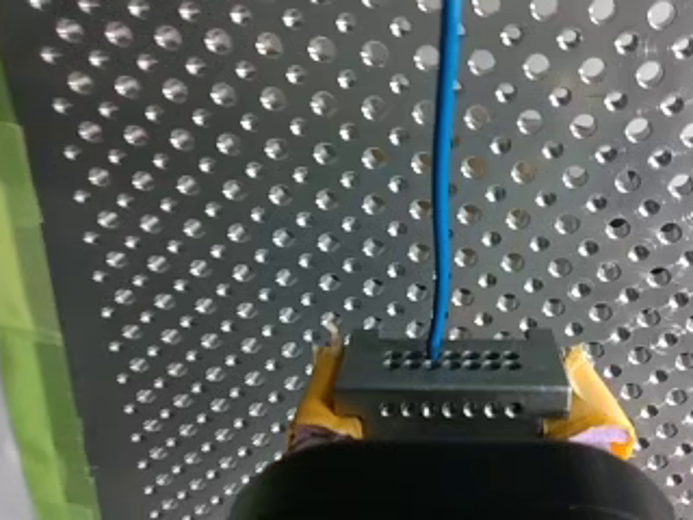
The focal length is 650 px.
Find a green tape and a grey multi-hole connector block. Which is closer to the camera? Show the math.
Green tape: at (16, 295), depth: about 31.8 cm
Grey multi-hole connector block: at (481, 393), depth: about 11.2 cm
Compare the depths: 11.2 < 31.8
Closer to the camera: grey multi-hole connector block
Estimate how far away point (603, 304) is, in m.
0.279
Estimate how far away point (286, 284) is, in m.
0.295
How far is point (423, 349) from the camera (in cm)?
12.3
